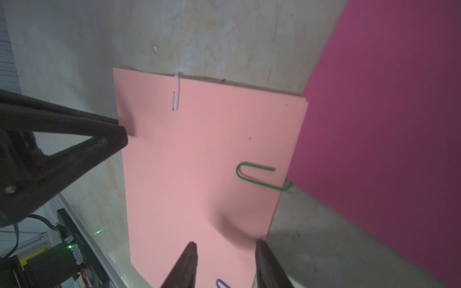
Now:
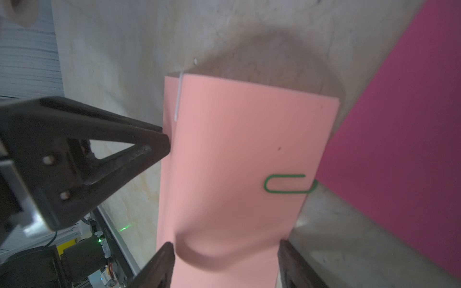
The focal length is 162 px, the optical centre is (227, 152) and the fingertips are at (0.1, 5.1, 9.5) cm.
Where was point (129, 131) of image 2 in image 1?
[81, 123]
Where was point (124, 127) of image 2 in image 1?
[74, 119]
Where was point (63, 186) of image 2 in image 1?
[9, 180]
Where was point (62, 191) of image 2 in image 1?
[8, 185]
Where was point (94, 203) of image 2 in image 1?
[45, 196]
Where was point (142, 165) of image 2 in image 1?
[98, 157]
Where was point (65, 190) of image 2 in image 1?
[11, 184]
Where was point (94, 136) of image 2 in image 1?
[38, 126]
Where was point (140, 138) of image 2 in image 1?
[93, 130]
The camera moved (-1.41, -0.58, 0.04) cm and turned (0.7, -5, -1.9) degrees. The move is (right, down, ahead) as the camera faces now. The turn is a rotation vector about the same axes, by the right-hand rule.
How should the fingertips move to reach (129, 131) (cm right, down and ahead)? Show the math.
In image 1: (81, 123)
Lens distortion: small
Without the rotation = (81, 123) rotated by (-0.7, 5, 1.9) degrees = (106, 123)
Shift in x = 106 - 129 = -23 px
Pixels from centre = 106 - 227 = -121 px
Depth = (focal length × move right - pixels from centre × move ahead) / shift = (162 × (-1.41) - (-121) × 0.04) / (-23) = (-228.42 - (-4.84)) / (-23) = -223.58 / (-23) = 9.7 cm
Right of the camera = (x - centre x) × depth / focal length = (129 - 227) × 9.7 / 162 = -5.9 cm
Down from the camera = (y - centre y) × depth / focal length = (131 - 152) × 9.7 / 162 = -1.3 cm
Offset = (right, down, depth) - fingertips = (-5.9, -1.3, 9.7) - (0.1, 5.1, 9.5) = (-6.0, -6.4, 0.2) cm
Between the fingers? no
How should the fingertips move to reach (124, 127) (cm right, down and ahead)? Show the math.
In image 1: (74, 119)
Lens distortion: small
Without the rotation = (74, 119) rotated by (-0.7, 5, 1.9) degrees = (100, 119)
Shift in x = 100 - 124 = -24 px
Pixels from centre = 100 - 227 = -127 px
Depth = (focal length × move right - pixels from centre × move ahead) / shift = (162 × (-1.41) - (-127) × 0.04) / (-24) = (-228.42 - (-5.08)) / (-24) = -223.34 / (-24) = 9.3 cm
Right of the camera = (x - centre x) × depth / focal length = (124 - 227) × 9.3 / 162 = -5.9 cm
Down from the camera = (y - centre y) × depth / focal length = (127 - 152) × 9.3 / 162 = -1.4 cm
Offset = (right, down, depth) - fingertips = (-5.9, -1.4, 9.3) - (0.1, 5.1, 9.5) = (-6.0, -6.5, -0.2) cm
Between the fingers? no
